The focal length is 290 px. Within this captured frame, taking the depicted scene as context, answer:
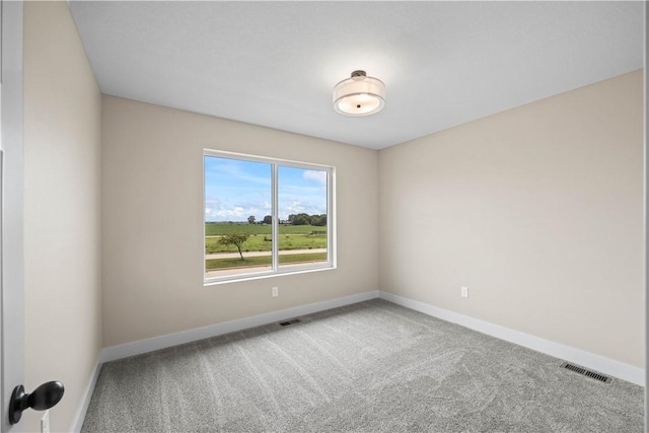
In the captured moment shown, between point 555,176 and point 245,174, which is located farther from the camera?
point 245,174

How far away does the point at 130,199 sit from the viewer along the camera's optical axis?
2.81 metres

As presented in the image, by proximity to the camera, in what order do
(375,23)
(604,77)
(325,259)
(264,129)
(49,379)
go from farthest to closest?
1. (325,259)
2. (264,129)
3. (604,77)
4. (375,23)
5. (49,379)

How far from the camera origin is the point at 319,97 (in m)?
2.83

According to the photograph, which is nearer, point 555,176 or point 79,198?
point 79,198

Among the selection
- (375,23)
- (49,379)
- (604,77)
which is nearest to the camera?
(49,379)

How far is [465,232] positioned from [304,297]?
229 cm

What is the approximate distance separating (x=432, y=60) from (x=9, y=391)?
8.83 feet

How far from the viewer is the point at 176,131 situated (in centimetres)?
308

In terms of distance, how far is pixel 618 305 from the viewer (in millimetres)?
2441

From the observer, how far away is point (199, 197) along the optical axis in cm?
322

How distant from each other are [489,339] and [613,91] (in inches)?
103

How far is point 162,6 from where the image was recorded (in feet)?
5.40

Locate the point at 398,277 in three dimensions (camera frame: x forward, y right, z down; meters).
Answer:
(4.47, 1.15, 0.95)

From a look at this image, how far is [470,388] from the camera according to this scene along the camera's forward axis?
2264 mm

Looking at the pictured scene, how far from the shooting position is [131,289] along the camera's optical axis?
2.81m

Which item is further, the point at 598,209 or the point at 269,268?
the point at 269,268

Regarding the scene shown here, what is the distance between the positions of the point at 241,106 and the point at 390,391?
300 centimetres

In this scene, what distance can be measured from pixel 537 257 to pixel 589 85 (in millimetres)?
1636

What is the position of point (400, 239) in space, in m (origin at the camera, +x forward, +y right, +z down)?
(4.46, 1.18, 0.36)

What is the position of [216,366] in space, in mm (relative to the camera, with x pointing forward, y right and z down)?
(2611, -985, 1369)

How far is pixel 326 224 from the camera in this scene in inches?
176

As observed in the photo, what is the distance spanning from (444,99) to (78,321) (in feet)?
11.6
